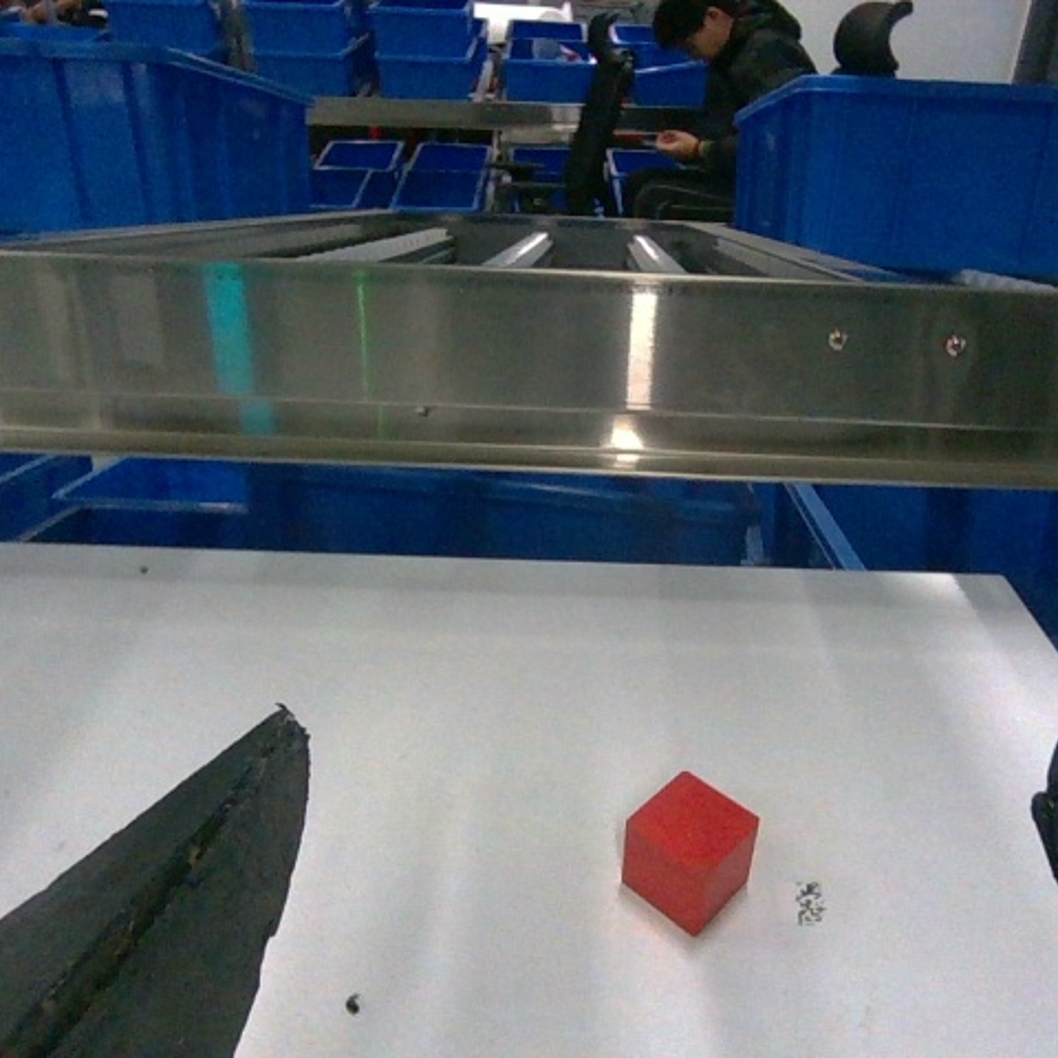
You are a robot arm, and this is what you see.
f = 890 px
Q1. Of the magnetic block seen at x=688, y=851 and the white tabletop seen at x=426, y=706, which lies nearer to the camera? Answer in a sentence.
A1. Of the magnetic block seen at x=688, y=851 and the white tabletop seen at x=426, y=706, the one in front from the camera's view is the magnetic block.

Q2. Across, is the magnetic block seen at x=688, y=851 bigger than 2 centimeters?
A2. Yes.

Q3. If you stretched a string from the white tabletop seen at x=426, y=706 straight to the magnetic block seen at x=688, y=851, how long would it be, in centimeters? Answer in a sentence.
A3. The actual distance between the white tabletop seen at x=426, y=706 and the magnetic block seen at x=688, y=851 is close to 16.6 centimeters.

